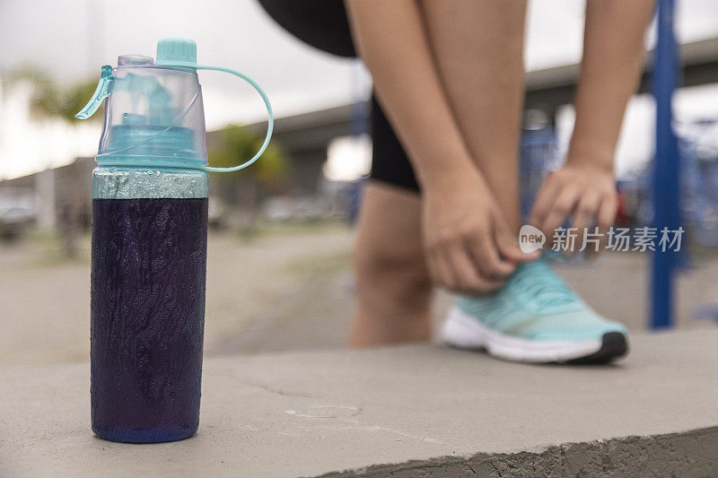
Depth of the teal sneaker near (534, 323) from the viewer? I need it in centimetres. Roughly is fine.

143

